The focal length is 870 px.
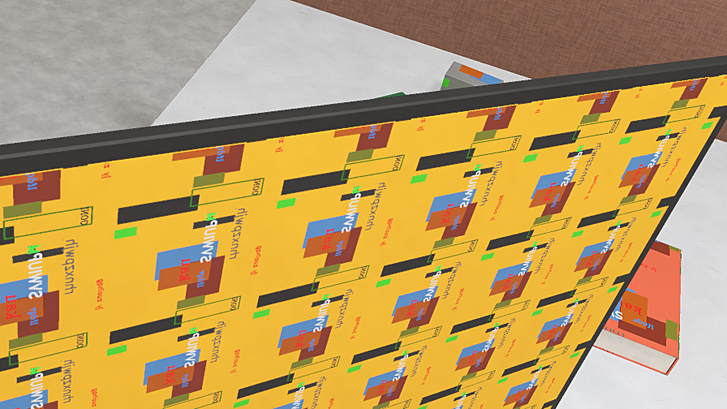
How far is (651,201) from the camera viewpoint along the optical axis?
579 mm

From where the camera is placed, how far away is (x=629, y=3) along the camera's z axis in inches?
57.41

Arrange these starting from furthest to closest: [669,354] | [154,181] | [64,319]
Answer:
[669,354]
[64,319]
[154,181]

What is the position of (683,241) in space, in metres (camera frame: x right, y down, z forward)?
(0.427, 0.049, 1.162)

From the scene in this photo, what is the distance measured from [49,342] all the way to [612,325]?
712 millimetres

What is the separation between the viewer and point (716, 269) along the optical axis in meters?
1.131

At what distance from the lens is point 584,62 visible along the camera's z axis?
5.044ft

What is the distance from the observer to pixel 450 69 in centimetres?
120.5

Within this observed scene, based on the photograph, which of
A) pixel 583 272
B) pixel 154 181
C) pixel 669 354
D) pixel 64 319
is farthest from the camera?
pixel 669 354

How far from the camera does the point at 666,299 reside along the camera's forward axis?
1.012 metres

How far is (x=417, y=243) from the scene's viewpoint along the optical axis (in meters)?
0.472

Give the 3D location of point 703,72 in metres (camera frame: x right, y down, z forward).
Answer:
(0.198, -0.077, 0.506)

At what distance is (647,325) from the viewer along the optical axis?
96.8 centimetres

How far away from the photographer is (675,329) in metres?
0.974

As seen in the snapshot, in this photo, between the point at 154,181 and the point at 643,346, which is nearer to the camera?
the point at 154,181

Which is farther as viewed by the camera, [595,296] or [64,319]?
[595,296]

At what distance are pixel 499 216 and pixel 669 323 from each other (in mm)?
568

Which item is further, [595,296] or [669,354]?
[669,354]

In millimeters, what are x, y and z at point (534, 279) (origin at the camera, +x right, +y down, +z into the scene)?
(111, 49, 568)

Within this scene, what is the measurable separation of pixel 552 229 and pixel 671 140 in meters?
0.092

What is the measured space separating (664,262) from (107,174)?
0.872m

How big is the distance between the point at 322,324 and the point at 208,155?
15.6cm

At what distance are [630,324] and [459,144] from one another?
23.97 inches
